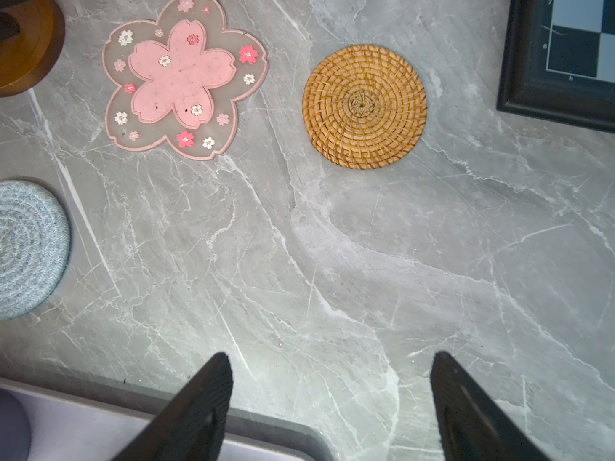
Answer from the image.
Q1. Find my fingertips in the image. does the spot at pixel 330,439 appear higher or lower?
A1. In the image, the spot at pixel 330,439 appears lower than the fingertips.

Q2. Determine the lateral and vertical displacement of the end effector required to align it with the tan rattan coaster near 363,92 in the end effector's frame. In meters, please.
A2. The alignment correction needed for the tan rattan coaster near 363,92 in the gripper's own frame is 0.032 m to the right and 0.058 m up.

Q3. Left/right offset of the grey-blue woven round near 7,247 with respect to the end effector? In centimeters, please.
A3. 27.1 cm to the left to line up with the grey-blue woven round near 7,247.

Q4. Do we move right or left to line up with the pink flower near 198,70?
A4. Easy: left.

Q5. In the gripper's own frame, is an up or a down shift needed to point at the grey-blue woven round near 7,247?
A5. To aim directly at the grey-blue woven round near 7,247, the end effector must shift, in its own frame, down.

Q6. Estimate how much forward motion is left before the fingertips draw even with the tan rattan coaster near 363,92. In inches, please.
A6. Looks like 7.8 in.

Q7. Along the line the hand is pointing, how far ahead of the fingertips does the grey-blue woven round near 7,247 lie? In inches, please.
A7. The grey-blue woven round near 7,247 is 5.5 in ahead.

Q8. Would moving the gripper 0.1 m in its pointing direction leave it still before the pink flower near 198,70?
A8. yes

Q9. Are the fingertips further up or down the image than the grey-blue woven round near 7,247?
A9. In the image, the fingertips appear further down.

